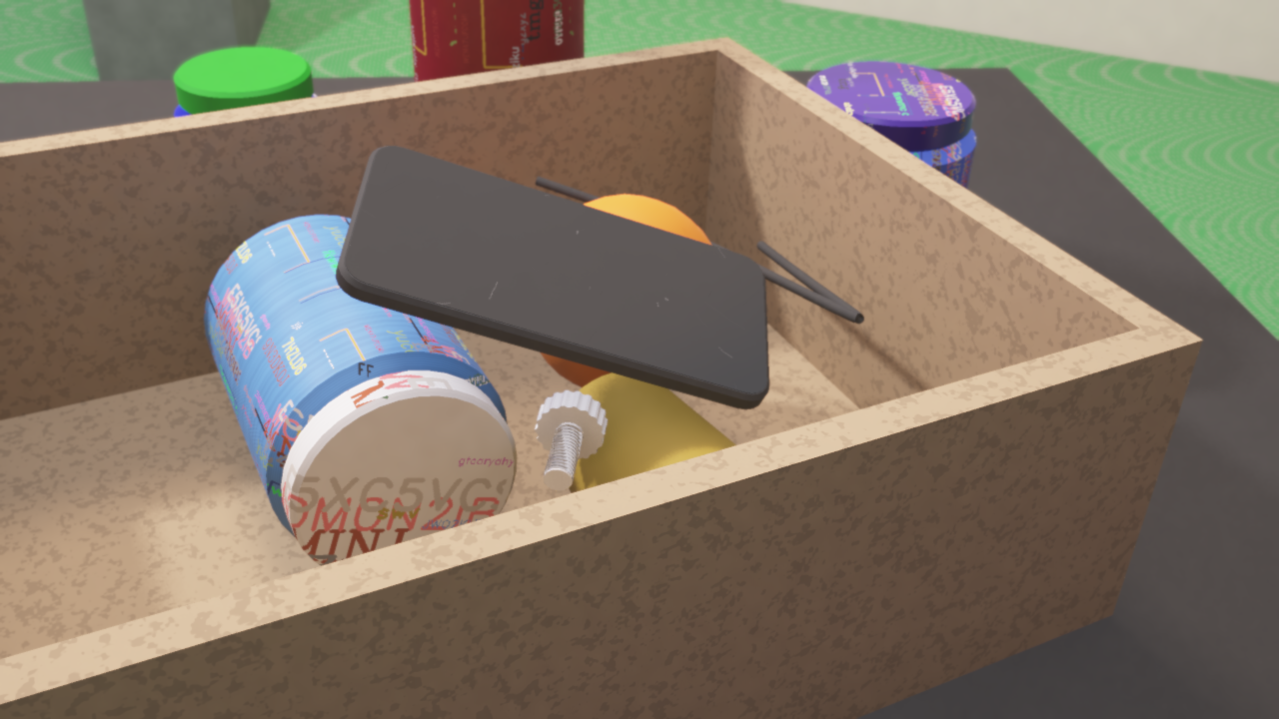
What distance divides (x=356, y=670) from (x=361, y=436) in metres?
0.124

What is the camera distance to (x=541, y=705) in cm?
34.2

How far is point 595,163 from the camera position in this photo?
60.5 cm

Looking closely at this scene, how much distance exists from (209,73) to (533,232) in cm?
24.2

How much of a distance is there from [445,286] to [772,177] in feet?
0.729

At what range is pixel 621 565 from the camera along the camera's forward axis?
328mm

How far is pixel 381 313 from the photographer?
1.479ft

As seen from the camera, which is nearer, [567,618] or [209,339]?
[567,618]

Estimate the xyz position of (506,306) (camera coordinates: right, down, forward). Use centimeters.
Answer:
(-4.4, -1.8, 41.4)

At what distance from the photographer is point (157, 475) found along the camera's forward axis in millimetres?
509

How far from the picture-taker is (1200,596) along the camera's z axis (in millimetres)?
472

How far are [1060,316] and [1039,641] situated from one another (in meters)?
0.116

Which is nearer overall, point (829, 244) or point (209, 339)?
point (209, 339)

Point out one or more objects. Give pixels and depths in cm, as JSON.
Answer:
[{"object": "phone", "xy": [557, 278], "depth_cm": 43.1}, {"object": "jar", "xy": [352, 400], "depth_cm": 41.5}]

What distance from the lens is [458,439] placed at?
1.426 ft

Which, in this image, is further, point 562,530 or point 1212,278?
point 1212,278

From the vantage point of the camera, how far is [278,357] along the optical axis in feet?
1.455

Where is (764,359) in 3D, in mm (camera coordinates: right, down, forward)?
(44, 0, 444)
